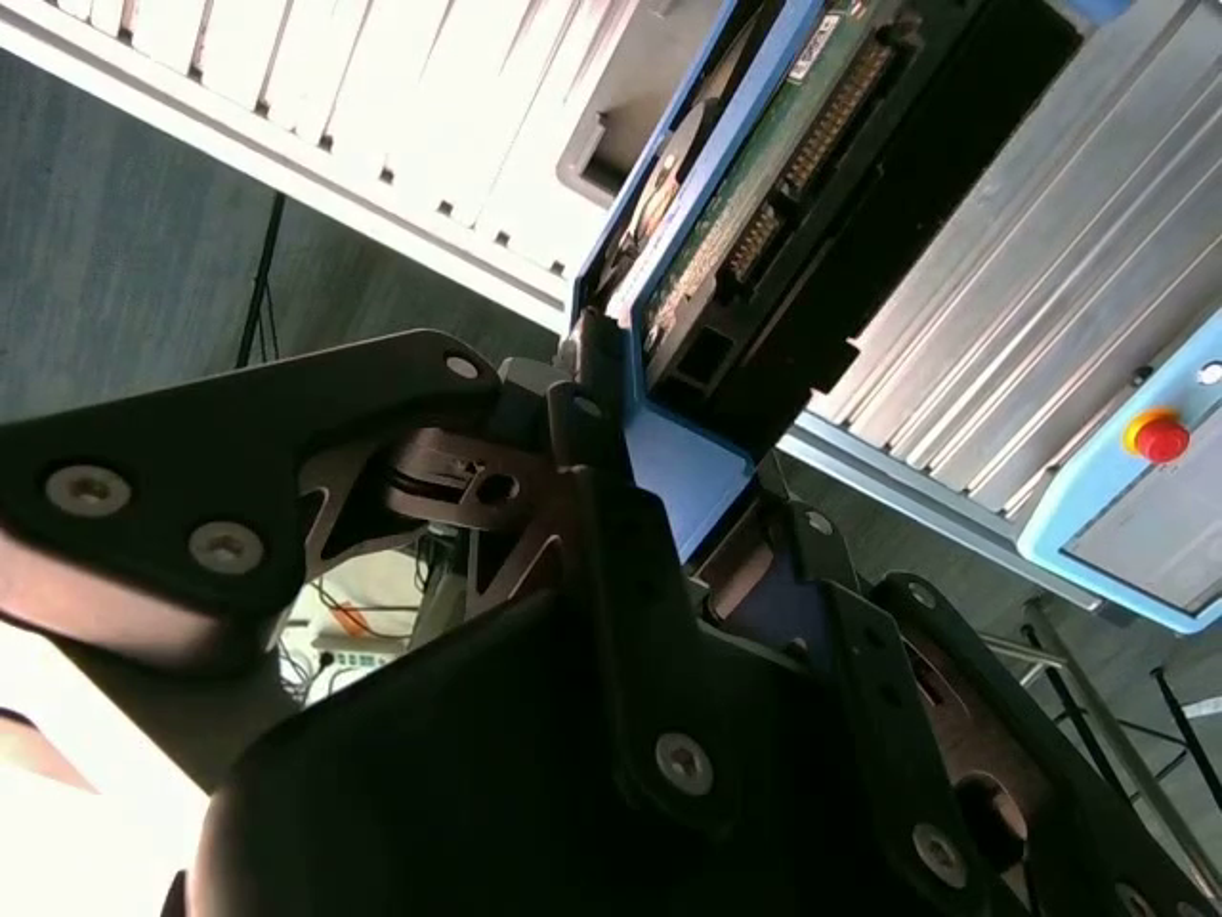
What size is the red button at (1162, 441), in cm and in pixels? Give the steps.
Real size ≈ 3.1 cm
Edge pixels: (1145, 424), (1179, 457)
Size in pixels = sqrt((1179 - 1145)^2 + (457 - 424)^2) = 47 px
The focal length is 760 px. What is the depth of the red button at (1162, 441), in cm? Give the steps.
Distance = focal length * real size / size in pixels = 760 * 3.1 / 47 = 50.1 cm
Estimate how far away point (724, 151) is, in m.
0.142
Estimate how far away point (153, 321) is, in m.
1.407
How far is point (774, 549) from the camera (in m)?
0.123
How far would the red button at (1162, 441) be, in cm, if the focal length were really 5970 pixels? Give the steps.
Distance = focal length * real size / size in pixels = 5970 * 3.1 / 47 = 393.8 cm
